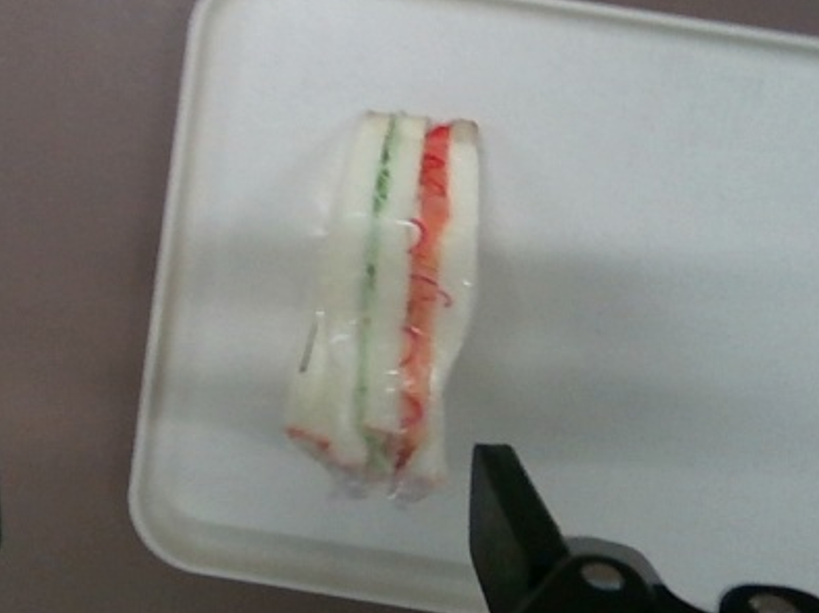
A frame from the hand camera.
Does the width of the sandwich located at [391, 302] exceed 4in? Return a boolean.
False
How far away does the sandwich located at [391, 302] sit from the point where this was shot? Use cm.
Approximately 28.4cm
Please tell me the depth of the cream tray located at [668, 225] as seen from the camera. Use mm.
Approximately 331mm
